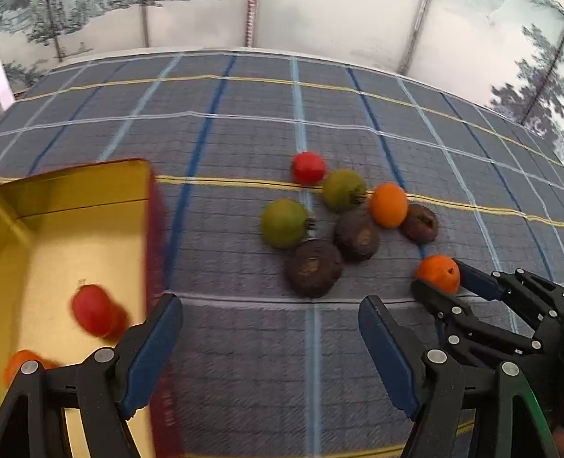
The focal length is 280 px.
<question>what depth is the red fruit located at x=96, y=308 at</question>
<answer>140 millimeters</answer>
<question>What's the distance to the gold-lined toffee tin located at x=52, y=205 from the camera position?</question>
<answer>191 millimeters</answer>
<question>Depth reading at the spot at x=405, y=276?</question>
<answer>211 millimeters</answer>
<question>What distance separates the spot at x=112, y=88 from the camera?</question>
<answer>333 millimeters</answer>
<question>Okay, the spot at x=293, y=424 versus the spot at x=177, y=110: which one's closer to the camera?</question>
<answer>the spot at x=293, y=424</answer>
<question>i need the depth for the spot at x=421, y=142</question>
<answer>331 millimeters</answer>
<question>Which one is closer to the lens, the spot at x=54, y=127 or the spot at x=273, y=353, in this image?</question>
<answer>the spot at x=273, y=353</answer>
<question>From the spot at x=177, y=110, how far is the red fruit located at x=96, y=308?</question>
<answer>255 millimeters</answer>
